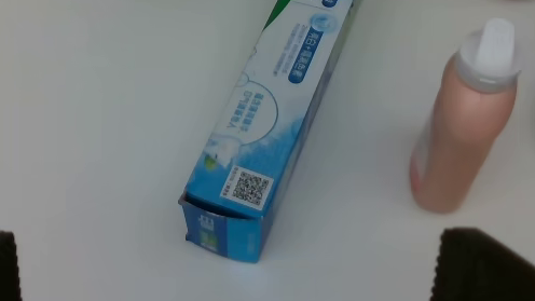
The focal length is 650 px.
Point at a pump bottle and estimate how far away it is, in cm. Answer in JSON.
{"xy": [463, 132], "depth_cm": 30.0}
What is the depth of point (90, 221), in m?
0.371
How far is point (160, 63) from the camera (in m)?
0.434
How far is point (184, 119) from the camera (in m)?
0.407
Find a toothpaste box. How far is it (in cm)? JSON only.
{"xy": [290, 71], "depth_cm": 35.4}
